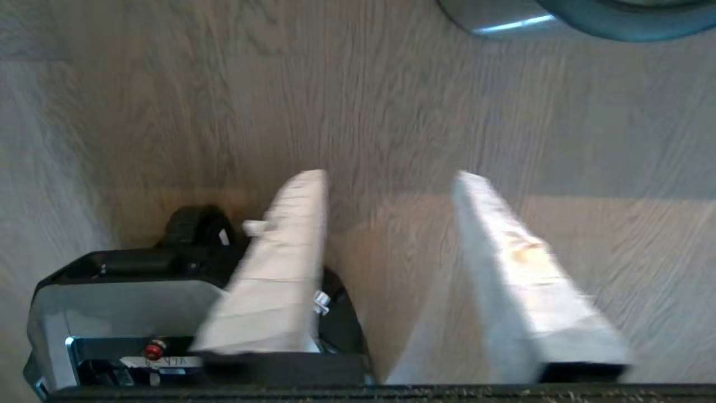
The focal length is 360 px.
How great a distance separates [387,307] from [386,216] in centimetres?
23.2

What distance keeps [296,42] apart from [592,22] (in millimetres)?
433

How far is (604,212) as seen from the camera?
25.19 inches

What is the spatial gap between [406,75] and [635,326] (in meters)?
0.714

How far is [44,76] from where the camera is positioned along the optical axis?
616mm

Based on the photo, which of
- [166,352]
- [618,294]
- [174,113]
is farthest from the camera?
[618,294]

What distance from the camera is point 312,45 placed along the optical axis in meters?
0.556

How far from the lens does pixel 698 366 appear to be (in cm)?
79.6

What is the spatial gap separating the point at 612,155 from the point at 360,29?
1.503ft

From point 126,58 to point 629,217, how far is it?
0.908 meters

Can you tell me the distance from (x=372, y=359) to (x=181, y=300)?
0.547m

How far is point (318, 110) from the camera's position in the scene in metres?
0.599

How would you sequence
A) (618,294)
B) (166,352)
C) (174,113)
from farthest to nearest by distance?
1. (618,294)
2. (174,113)
3. (166,352)

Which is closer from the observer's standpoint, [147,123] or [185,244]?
[185,244]

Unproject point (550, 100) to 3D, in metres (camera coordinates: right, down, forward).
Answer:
(0.298, -0.162, 0.560)

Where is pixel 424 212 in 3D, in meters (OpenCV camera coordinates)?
(0.120, 0.016, 0.670)

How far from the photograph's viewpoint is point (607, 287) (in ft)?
2.350

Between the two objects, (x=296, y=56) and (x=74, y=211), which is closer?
(x=296, y=56)

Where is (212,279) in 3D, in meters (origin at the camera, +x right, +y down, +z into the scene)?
(-0.183, 0.093, 0.450)

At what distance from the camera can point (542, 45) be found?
1.729 ft

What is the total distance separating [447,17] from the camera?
0.522 m

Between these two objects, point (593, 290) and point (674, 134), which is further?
point (593, 290)

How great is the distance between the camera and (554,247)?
0.680 meters
